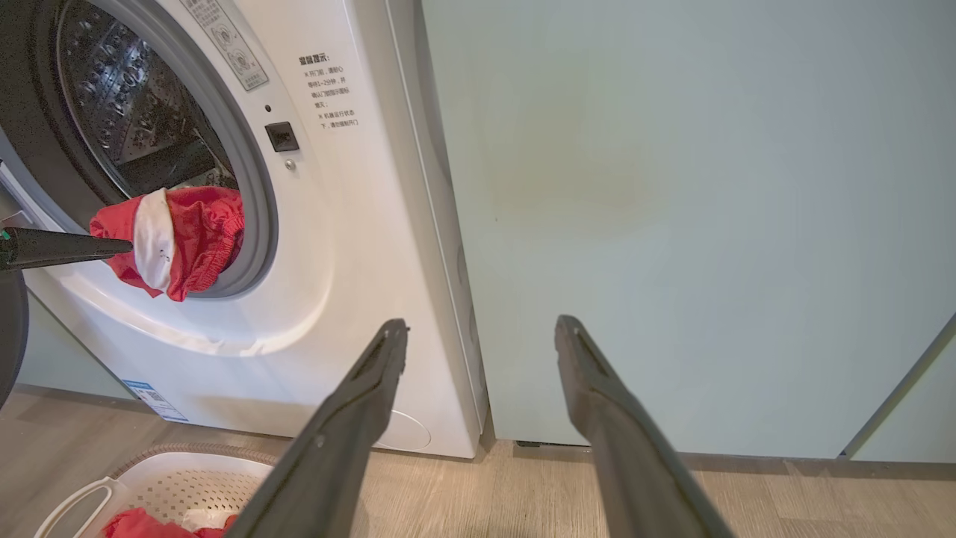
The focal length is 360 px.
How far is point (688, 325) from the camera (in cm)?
32.0
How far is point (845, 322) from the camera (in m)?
0.29
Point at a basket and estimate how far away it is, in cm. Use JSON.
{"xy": [194, 483], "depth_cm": 47.1}
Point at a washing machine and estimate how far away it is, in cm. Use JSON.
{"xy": [260, 98], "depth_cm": 27.1}
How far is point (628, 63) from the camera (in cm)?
21.3
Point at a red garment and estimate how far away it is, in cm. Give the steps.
Position in the image: (187, 221)
Edges: (157, 191), (190, 292)
Size in pixels = sqrt((190 - 157)^2 + (292 - 191)^2) = 106 px
Physical size ≈ 10.8 cm
Depth = focal length * physical size / size in pixels = 360 * 10.8 / 106 = 36.7 cm
